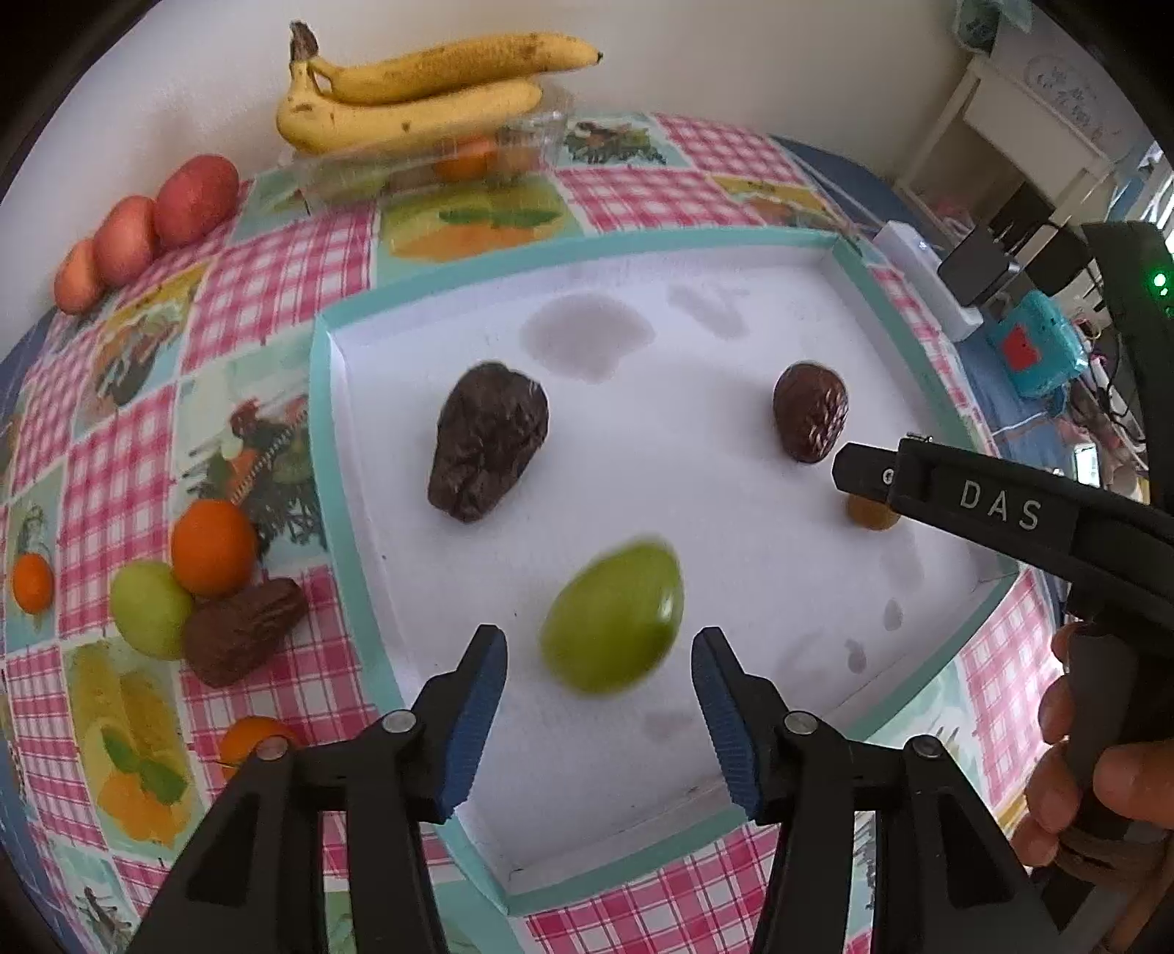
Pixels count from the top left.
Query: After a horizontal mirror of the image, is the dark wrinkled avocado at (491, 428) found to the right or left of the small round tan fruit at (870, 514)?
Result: Right
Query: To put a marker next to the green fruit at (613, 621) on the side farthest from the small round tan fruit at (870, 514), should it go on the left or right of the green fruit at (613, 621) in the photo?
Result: Left
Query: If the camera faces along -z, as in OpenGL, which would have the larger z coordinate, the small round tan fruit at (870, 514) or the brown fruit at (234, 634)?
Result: The brown fruit
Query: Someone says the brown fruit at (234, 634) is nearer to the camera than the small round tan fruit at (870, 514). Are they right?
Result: Yes
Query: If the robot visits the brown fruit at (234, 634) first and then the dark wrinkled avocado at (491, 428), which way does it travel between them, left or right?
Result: Right
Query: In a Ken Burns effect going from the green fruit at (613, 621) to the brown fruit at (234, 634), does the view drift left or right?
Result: Left
